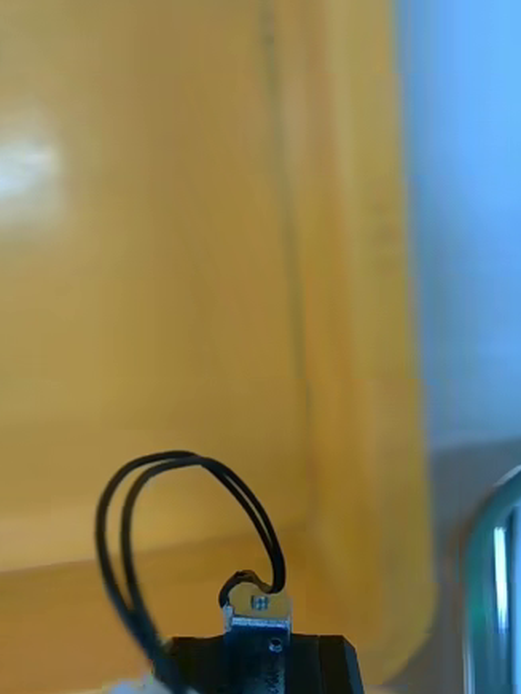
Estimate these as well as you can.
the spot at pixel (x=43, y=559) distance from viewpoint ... 0.23 metres.
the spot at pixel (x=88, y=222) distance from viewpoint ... 0.21 metres.
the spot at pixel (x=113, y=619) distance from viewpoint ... 0.20 metres.
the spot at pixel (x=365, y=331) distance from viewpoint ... 0.16 metres.
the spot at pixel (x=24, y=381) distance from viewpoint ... 0.22 metres.
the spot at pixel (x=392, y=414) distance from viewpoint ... 0.16 metres.
